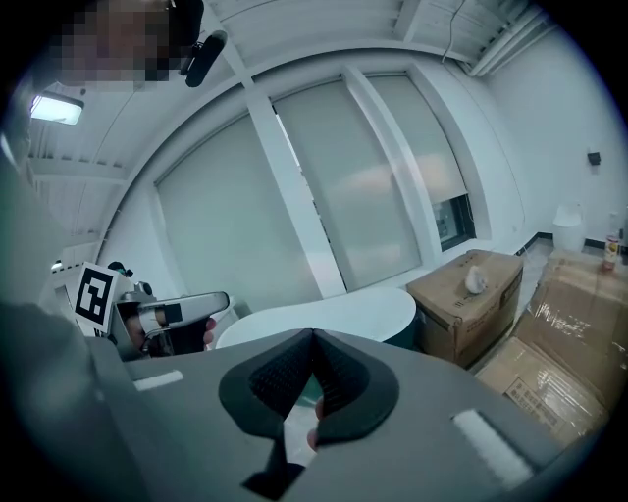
Farther one, the spot at pixel 327,143 or the spot at pixel 189,346? -> The spot at pixel 327,143
How far is the tub at 334,315 from where the picture was taken? -> About 1.20 metres
Depth reading at the spot at pixel 208,208? -> About 1.35 metres
Please determine how far apart the tub at 334,315 and the spot at pixel 189,346 are. -> About 1.18 metres
What's the distance from my viewpoint to the spot at pixel 326,172? -> About 1.27 metres
Check whether the distance from the camera to the spot at pixel 289,226 is below 3 metres. -> Yep
